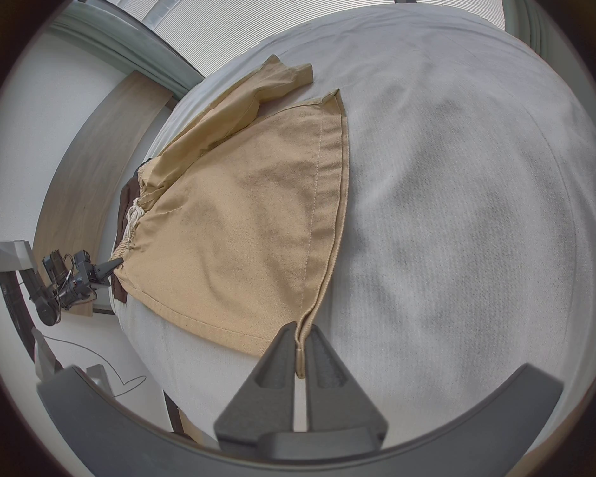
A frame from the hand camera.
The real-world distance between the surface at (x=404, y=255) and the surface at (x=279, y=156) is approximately 13 cm.
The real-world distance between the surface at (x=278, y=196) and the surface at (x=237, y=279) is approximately 8 cm.
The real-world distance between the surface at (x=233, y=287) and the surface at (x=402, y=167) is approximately 16 cm.
